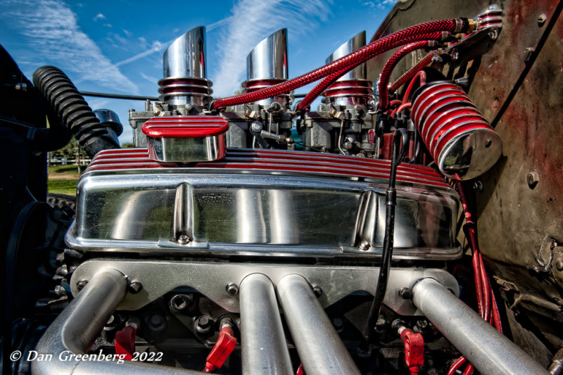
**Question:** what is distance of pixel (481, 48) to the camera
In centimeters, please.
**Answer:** 62.8

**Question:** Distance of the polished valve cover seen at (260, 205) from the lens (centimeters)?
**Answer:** 52.7

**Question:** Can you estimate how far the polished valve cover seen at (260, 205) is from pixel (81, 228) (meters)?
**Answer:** 0.226

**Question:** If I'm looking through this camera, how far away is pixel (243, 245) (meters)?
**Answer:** 0.531

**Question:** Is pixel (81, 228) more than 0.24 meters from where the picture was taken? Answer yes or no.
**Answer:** yes

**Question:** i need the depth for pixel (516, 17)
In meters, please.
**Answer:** 0.568

